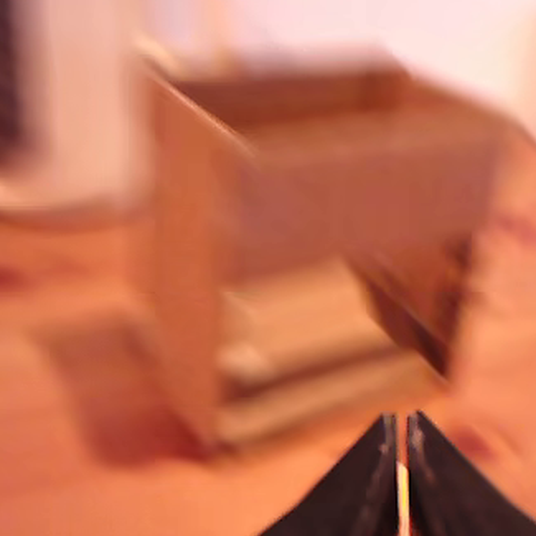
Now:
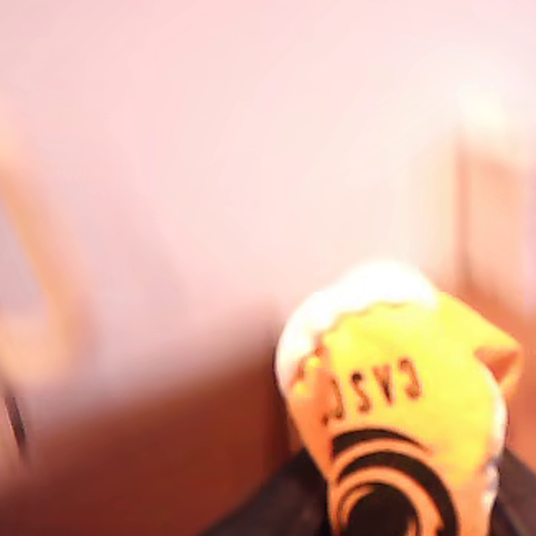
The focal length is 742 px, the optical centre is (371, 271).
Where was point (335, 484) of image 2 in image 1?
moved
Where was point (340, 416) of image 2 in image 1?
moved
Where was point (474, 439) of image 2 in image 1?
moved
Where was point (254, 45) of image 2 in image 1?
out of view
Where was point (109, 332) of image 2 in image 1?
hidden
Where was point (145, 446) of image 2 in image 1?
hidden
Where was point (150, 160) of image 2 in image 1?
out of view
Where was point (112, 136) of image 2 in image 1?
out of view
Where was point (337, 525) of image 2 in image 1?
on the gripper
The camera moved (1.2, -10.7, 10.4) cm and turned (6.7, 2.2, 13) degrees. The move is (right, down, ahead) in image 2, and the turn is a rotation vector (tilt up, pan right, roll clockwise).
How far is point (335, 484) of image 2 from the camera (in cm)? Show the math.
Same point in image 1: it moved, so can't triangulate
Depth ≈ 9.2 cm
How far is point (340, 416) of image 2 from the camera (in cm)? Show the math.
Same point in image 1: it moved, so can't triangulate
Depth ≈ 9.4 cm
